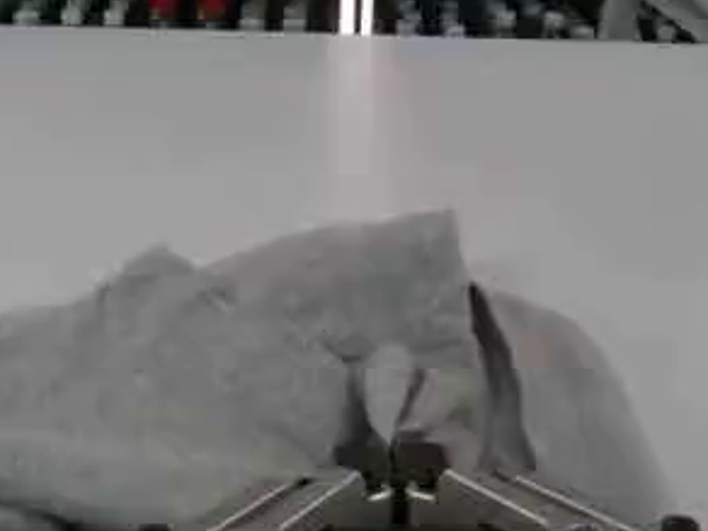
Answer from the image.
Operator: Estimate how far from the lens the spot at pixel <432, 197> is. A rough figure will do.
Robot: Estimated at 38 centimetres.
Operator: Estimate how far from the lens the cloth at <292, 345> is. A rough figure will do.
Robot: Estimated at 26 centimetres.
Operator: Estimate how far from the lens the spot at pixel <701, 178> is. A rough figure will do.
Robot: Estimated at 41 centimetres.
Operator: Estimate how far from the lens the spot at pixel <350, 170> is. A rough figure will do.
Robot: Estimated at 40 centimetres.
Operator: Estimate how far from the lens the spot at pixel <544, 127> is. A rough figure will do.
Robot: Estimated at 46 centimetres.
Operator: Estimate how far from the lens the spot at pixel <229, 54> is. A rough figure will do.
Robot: Estimated at 53 centimetres.
